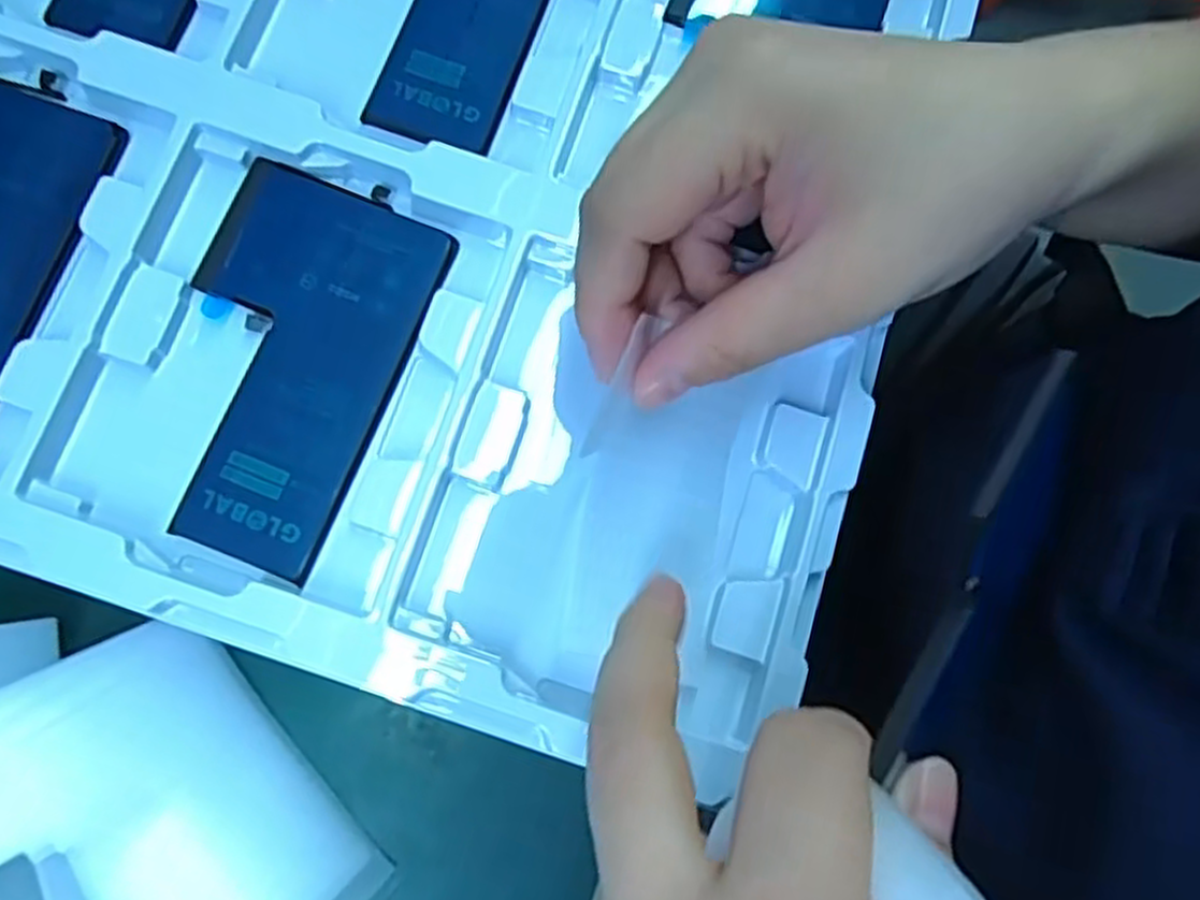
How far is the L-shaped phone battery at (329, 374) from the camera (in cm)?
23.7
